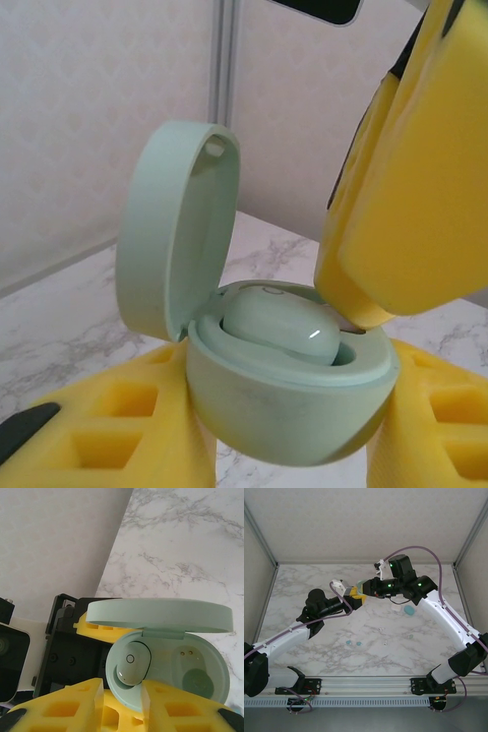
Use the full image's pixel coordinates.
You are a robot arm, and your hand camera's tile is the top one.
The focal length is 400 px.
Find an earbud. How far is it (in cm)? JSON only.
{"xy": [288, 323], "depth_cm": 7.4}
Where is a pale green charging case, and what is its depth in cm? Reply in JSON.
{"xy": [279, 407], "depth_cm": 6.4}
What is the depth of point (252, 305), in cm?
7.6
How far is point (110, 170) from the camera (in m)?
0.63
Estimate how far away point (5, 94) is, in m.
0.46
